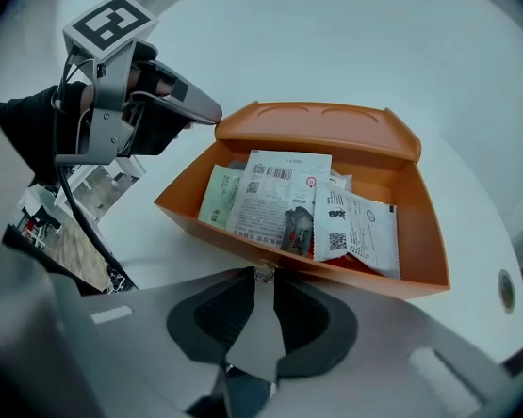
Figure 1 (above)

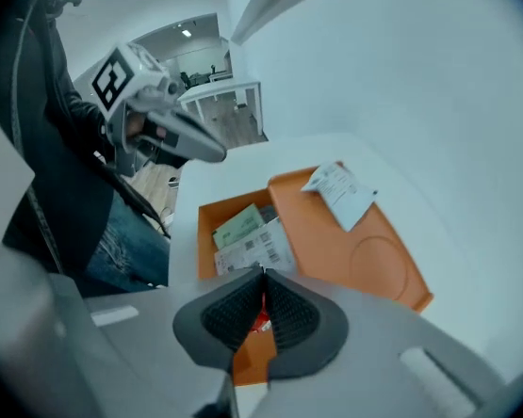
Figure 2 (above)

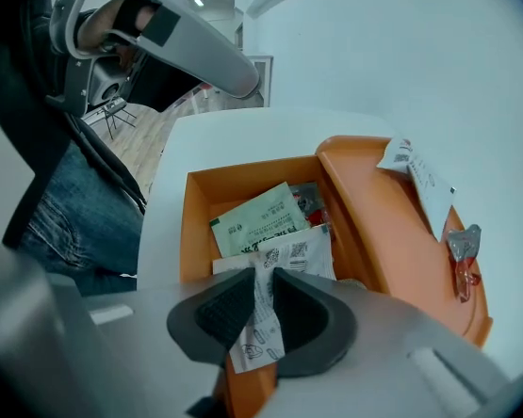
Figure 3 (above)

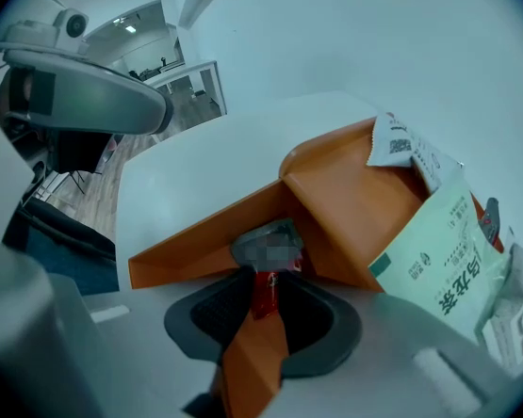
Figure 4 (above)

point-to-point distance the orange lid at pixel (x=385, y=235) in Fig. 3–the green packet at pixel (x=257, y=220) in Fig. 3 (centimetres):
10.6
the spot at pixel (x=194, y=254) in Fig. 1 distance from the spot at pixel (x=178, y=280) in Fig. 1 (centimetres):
3.2
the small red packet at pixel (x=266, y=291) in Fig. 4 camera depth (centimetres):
10.8
